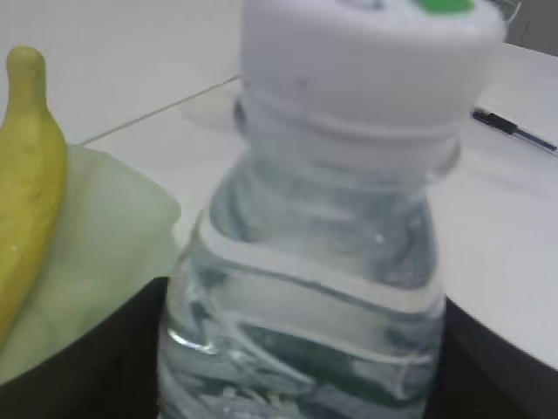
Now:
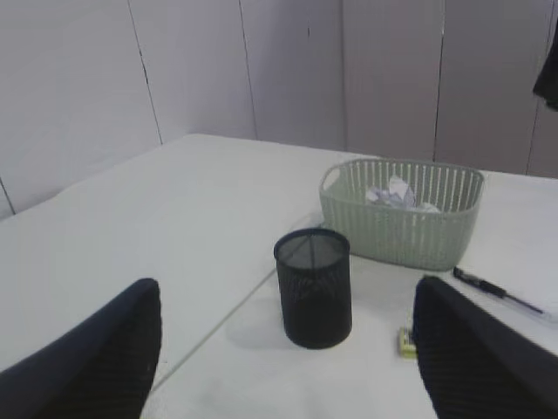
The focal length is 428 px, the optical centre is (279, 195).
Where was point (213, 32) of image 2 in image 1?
out of view
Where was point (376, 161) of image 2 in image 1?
out of view
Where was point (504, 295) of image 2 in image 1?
[513, 130]
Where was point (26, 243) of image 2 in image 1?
out of view
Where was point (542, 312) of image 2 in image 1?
[555, 149]
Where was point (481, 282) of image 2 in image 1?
[489, 115]
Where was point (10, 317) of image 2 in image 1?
out of view
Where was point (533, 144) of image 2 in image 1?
hidden
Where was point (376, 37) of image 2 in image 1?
out of view
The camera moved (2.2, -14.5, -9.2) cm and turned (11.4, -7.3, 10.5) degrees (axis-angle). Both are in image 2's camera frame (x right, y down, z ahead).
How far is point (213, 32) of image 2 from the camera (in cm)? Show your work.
In image 1: out of view, so can't triangulate
Estimated depth ≈ 126.4 cm
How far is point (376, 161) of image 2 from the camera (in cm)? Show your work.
In image 1: out of view, so can't triangulate
Estimated depth ≈ 69.2 cm
